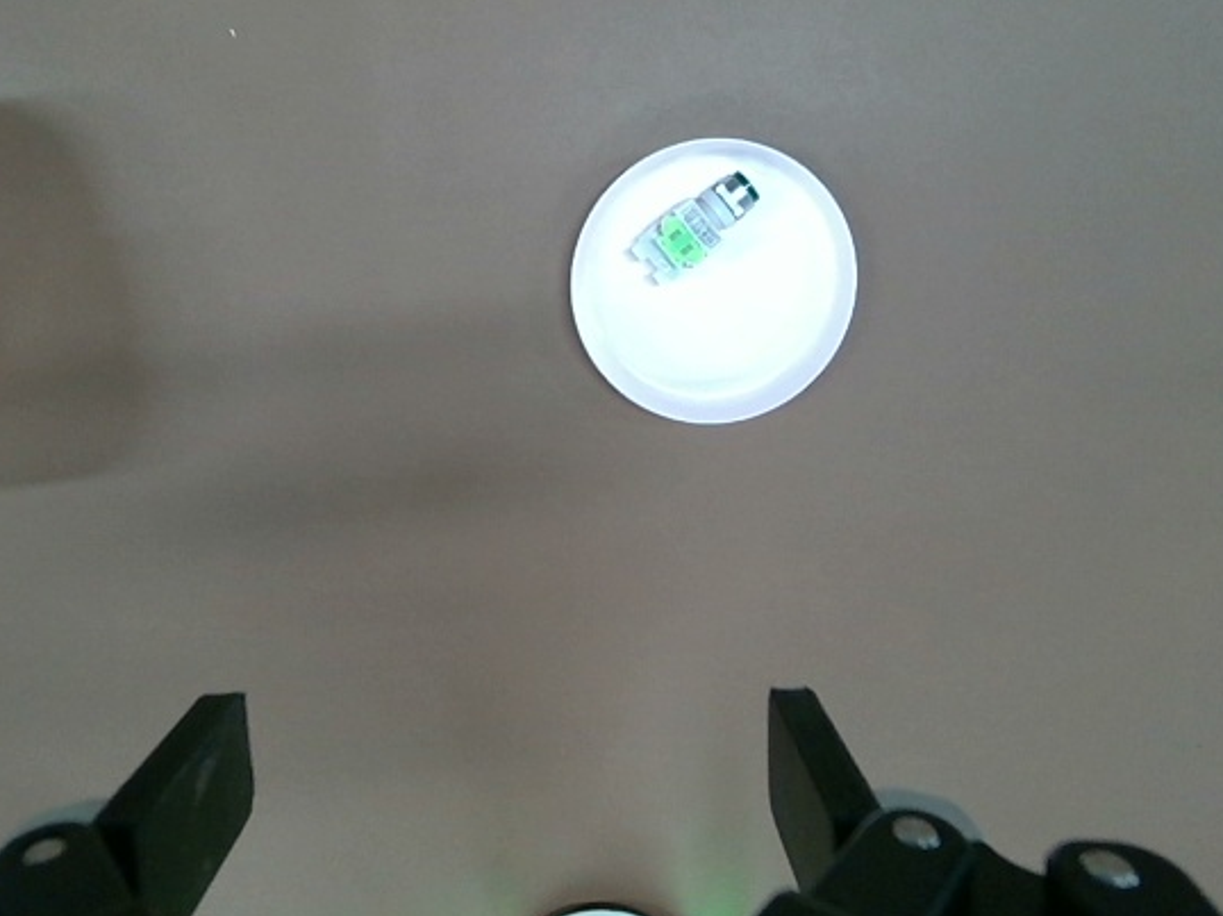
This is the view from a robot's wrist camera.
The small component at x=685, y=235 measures 3.7 cm across.
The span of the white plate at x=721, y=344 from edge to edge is 18.4 cm.
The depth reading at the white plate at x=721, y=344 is 59.1 cm.
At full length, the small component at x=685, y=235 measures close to 8.0 cm.
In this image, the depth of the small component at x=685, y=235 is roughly 54.8 cm.
